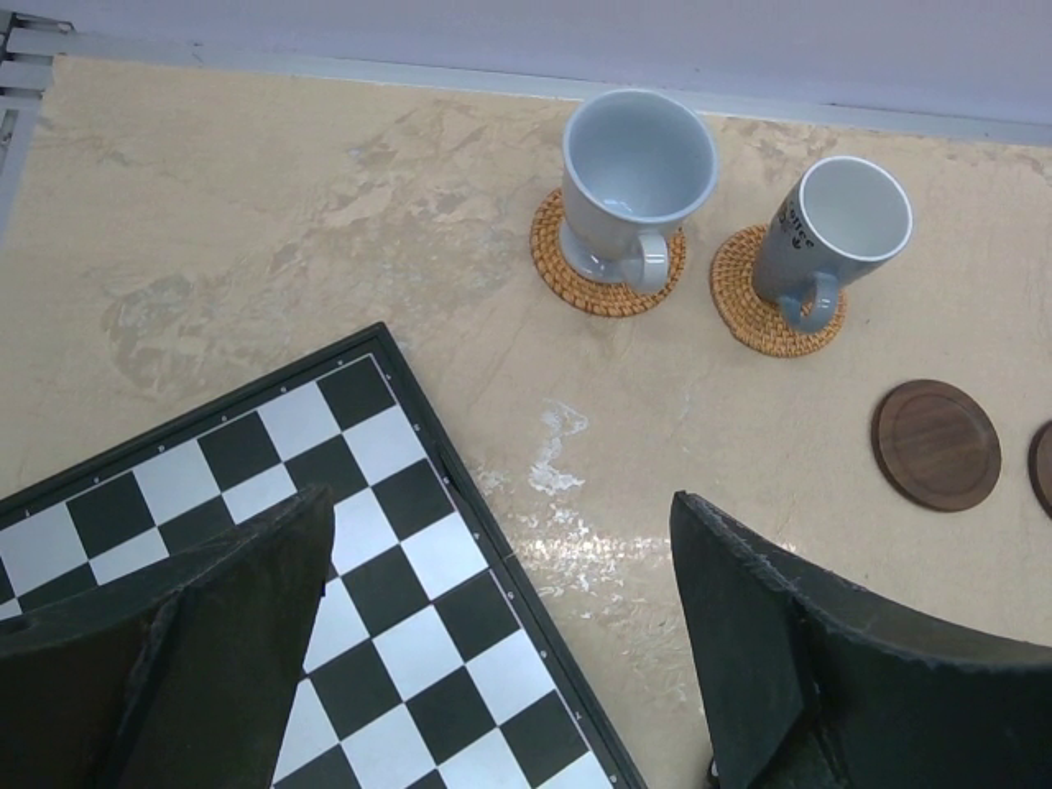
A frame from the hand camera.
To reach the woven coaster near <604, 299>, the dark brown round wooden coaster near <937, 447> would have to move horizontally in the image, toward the left.
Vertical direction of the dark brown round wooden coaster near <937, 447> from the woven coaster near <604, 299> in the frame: down
